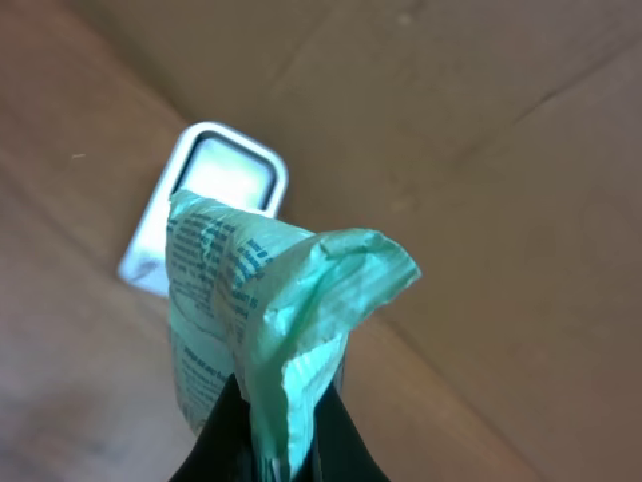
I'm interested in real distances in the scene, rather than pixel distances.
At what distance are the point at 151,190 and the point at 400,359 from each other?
0.292 meters

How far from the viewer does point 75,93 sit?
37.1cm

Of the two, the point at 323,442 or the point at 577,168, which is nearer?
the point at 323,442

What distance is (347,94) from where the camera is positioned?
33.6cm

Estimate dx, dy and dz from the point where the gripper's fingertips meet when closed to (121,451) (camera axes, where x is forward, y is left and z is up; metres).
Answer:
(0.186, 0.128, -0.106)

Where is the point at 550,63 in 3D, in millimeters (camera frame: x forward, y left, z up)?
(262, -135, 105)

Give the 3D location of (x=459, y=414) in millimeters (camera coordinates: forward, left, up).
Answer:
(459, -143, -180)

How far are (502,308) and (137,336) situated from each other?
0.992 feet

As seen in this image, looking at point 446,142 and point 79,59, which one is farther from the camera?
point 79,59

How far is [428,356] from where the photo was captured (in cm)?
46.6

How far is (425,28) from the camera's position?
0.928 feet

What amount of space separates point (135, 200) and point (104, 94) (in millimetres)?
112

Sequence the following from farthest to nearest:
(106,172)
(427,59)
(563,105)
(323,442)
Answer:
1. (106,172)
2. (427,59)
3. (563,105)
4. (323,442)

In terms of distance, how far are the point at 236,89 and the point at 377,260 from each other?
1.139ft

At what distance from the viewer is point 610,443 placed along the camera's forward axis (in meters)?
0.414

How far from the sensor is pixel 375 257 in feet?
0.260

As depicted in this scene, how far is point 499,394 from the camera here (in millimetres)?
447

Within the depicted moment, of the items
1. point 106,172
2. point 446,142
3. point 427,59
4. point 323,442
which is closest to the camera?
point 323,442

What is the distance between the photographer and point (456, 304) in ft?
1.330

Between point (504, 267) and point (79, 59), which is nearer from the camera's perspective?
point (504, 267)

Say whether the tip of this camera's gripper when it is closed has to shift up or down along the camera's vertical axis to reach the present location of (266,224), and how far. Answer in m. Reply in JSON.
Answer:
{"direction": "up", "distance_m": 0.038}

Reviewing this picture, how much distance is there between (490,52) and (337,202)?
0.581 feet

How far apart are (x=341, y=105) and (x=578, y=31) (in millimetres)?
160

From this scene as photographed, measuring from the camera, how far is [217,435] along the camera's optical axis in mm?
66

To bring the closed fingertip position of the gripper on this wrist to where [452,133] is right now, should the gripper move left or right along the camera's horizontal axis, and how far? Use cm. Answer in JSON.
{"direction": "right", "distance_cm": 10.0}

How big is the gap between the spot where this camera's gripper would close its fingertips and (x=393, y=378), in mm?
360

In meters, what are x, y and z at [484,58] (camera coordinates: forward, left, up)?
(0.277, -0.103, 0.115)
